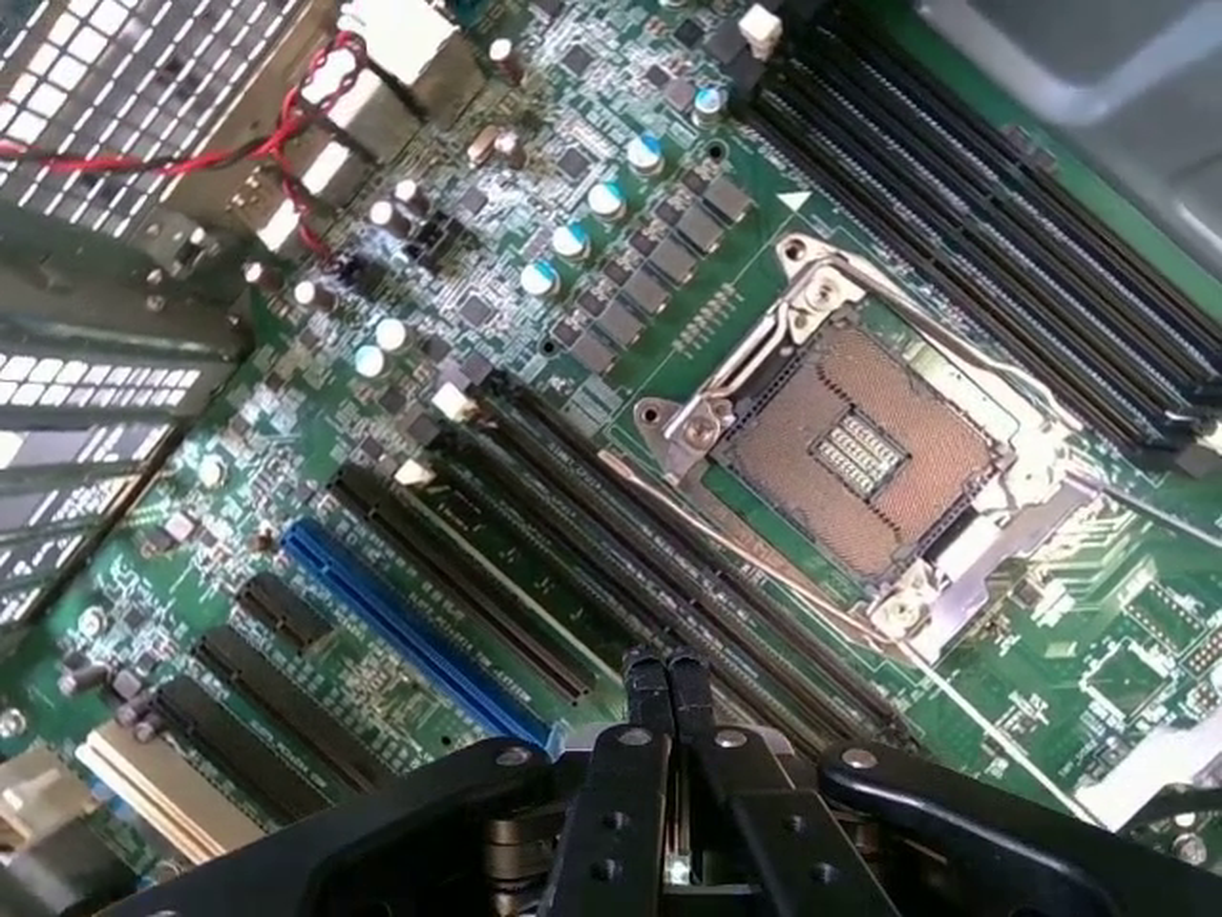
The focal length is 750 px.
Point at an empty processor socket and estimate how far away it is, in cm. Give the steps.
Position in the image: (869, 449)
Opposite edges: (771, 379), (946, 527)
Apparent size = √((946 - 771)² + (527 - 379)²) = 229 px
Real size ≈ 5.9 cm
Depth = focal length × real size / apparent size = 750 × 5.9 / 229 = 19.3 cm
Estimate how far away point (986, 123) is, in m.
0.187
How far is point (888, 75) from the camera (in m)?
0.188
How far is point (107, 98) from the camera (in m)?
0.142
